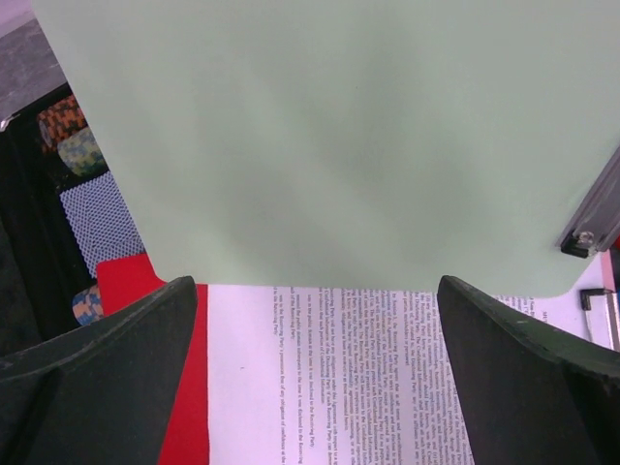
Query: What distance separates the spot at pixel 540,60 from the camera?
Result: 7.0 inches
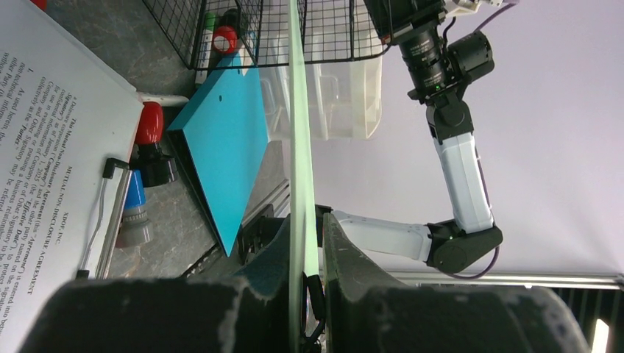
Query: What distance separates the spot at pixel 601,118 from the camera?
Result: 30.2 inches
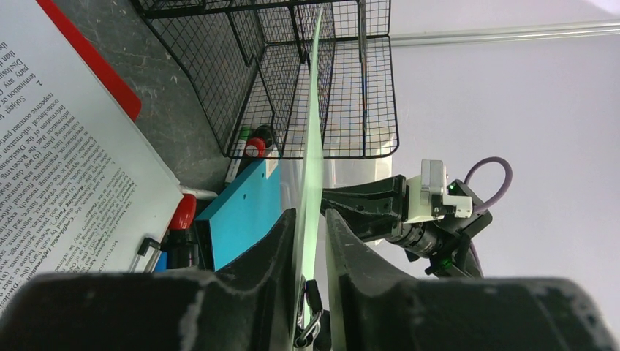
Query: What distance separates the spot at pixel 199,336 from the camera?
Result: 1.3 inches
